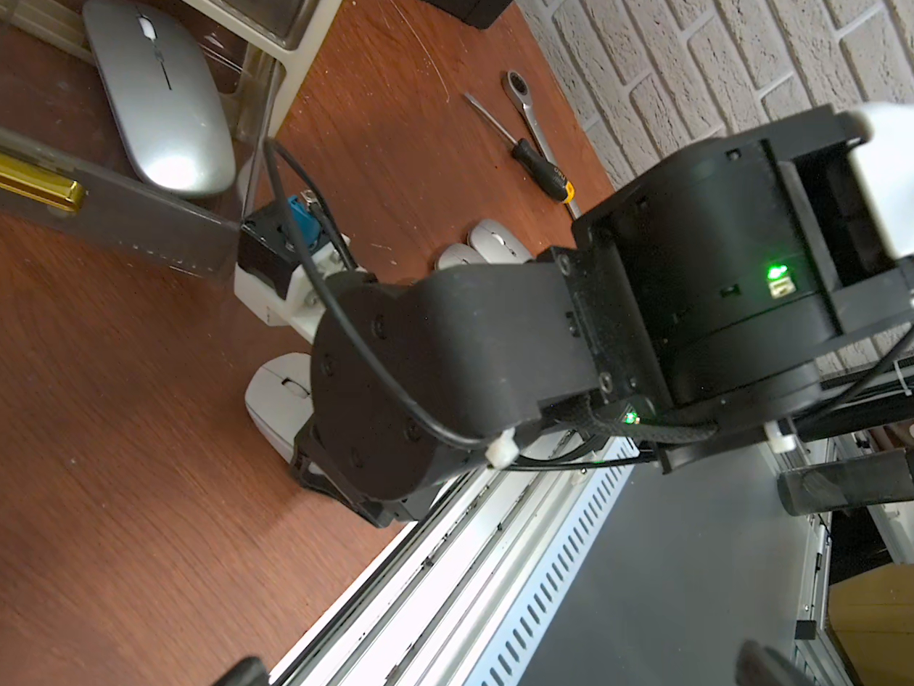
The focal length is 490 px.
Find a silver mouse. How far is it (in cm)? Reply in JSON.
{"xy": [162, 94], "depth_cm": 26.7}
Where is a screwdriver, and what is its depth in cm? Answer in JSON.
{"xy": [545, 173], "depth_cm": 54.6}
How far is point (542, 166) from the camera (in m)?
0.544
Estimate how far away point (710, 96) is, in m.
0.627
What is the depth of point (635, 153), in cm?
70.4
